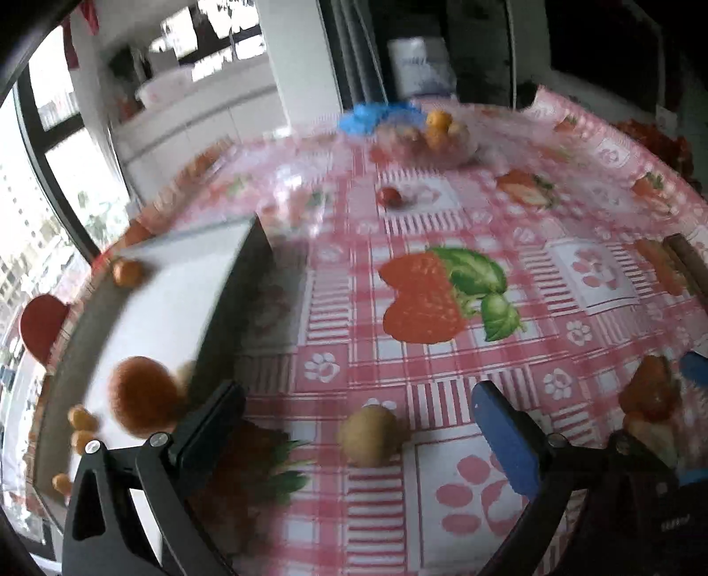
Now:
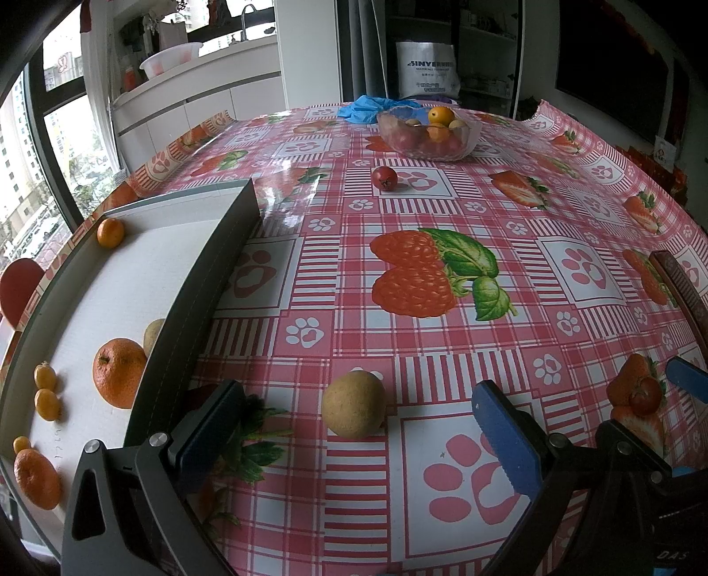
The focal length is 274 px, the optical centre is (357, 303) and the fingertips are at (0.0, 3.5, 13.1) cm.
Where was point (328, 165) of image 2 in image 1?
[332, 186]
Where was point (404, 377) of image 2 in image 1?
[416, 404]
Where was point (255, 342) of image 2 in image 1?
[277, 379]
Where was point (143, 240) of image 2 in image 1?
[159, 279]
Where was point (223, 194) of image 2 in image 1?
[231, 230]
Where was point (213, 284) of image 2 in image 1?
[232, 324]
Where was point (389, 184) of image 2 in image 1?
[393, 202]
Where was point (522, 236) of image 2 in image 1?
[530, 243]
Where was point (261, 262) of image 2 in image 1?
[276, 297]
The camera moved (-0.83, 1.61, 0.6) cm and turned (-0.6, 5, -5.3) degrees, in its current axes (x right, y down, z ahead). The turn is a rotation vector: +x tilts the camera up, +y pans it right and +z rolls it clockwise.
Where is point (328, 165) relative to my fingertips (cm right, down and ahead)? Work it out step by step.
In image 1: (332, 186)
Lens distortion: too large to triangulate
Depth by eye ≈ 27.3 cm
Right of the camera ≈ -3.1 cm
Down from the camera ≈ -15.1 cm
Offset = (right, down, depth) - fingertips = (-3.1, -15.1, 27.3) - (0.0, 3.5, 13.1) = (-3.1, -18.6, 14.2) cm
Is that point where the fingertips would close? no
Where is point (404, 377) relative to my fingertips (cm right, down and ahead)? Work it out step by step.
In image 1: (416, 404)
Lens distortion: too large to triangulate
Depth by eye ≈ 12.1 cm
Right of the camera ≈ 2.2 cm
Down from the camera ≈ 3.4 cm
Offset = (right, down, depth) - fingertips = (2.2, 3.4, 12.1) - (0.0, 3.5, 13.1) = (2.2, -0.1, -1.0) cm
Is that point where the fingertips would close? maybe
